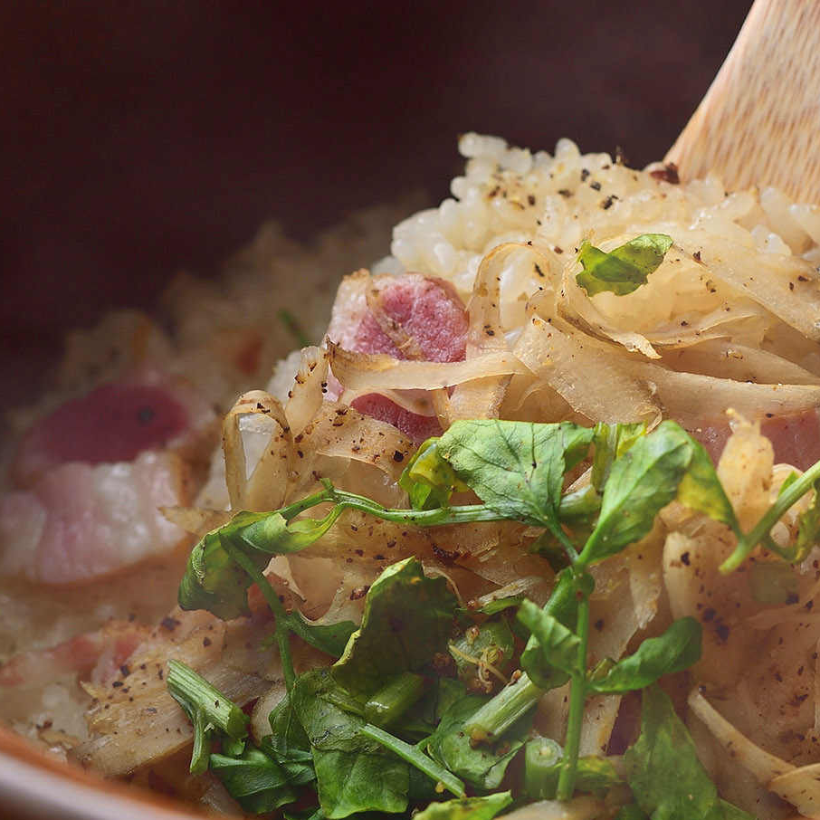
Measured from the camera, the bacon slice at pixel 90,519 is 0.271 m away.
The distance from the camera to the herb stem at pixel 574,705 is 0.187 m.
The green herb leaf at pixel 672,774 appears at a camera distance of 0.191 m.
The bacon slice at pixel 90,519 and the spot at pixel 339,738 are 0.087 m apart.
